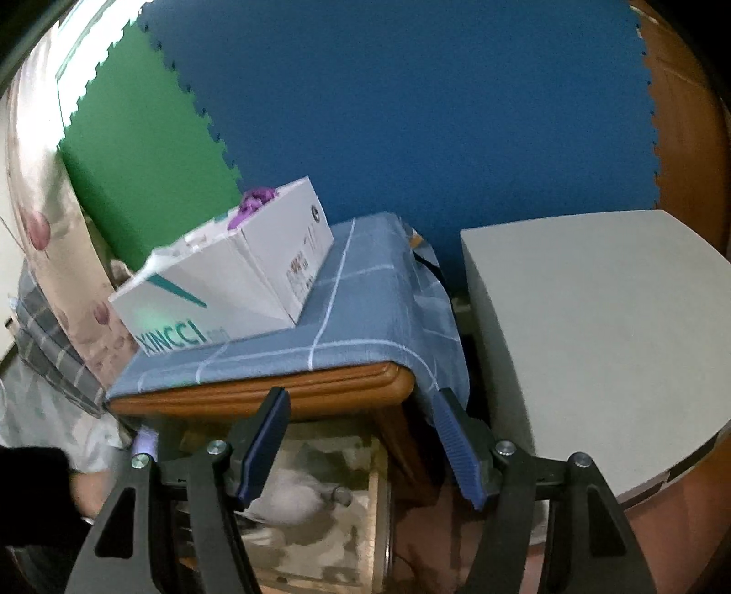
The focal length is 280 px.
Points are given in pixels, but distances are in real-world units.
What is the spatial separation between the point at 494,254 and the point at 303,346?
0.26 meters

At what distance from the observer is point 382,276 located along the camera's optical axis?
0.30 m

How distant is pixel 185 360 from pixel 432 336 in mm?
296

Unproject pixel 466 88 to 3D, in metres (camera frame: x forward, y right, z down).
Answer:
(0.343, 0.184, -0.394)

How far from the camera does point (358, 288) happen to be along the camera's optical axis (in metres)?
0.29

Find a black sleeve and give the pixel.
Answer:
(31, 493)

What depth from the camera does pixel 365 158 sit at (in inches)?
18.29

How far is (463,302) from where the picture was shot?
59.5 cm

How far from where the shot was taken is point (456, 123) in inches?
15.37

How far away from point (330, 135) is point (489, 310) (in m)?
0.42

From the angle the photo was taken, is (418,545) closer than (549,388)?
No

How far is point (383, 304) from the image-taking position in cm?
25.5

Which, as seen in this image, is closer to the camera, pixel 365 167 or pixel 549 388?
pixel 549 388

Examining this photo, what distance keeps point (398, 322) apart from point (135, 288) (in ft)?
1.01

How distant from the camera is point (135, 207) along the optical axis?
0.57 meters

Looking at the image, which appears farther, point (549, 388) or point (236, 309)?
point (236, 309)

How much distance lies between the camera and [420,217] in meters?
0.52

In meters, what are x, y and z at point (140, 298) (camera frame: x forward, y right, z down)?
(0.269, -0.274, -0.021)
